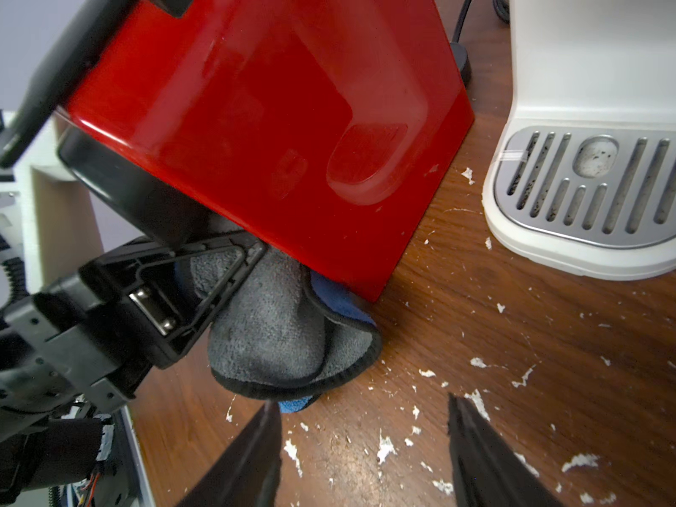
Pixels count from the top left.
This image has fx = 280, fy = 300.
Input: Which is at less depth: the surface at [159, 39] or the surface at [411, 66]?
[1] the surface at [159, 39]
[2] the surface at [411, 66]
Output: [1]
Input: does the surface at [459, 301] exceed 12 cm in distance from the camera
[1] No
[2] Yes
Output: [2]
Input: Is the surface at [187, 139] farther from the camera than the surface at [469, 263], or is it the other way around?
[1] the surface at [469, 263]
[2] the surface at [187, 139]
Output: [1]
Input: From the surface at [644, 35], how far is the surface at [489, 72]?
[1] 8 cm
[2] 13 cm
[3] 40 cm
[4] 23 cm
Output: [2]
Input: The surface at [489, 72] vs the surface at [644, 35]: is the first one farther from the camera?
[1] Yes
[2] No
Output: [1]
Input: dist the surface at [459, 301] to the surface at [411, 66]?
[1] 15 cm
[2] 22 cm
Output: [1]
